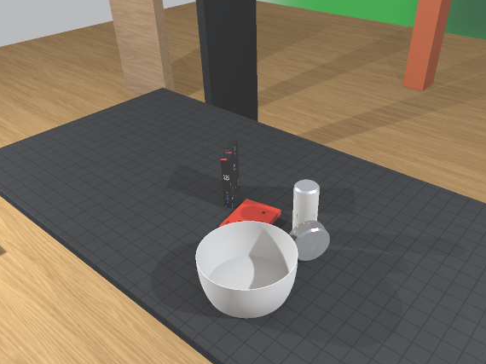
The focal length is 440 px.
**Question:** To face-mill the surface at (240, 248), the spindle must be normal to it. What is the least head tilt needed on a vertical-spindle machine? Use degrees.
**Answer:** about 76°

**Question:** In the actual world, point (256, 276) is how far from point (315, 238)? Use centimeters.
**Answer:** about 14.3 centimeters

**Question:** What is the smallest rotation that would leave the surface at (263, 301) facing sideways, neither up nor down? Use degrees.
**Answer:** about 5°

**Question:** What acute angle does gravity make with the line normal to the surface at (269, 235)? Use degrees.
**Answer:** about 87°

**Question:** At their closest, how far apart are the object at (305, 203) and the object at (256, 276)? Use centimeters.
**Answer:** about 7.5 centimeters

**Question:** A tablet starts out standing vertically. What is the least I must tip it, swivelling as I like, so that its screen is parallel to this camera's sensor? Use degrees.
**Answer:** about 33°

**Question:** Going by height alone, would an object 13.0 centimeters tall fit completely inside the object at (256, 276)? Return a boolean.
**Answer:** false

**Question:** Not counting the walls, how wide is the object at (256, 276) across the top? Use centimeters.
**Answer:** about 18.7 centimeters

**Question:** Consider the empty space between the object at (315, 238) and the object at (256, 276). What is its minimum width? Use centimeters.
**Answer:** about 1.3 centimeters

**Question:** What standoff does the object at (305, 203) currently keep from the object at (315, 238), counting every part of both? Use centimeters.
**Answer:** about 2.3 centimeters

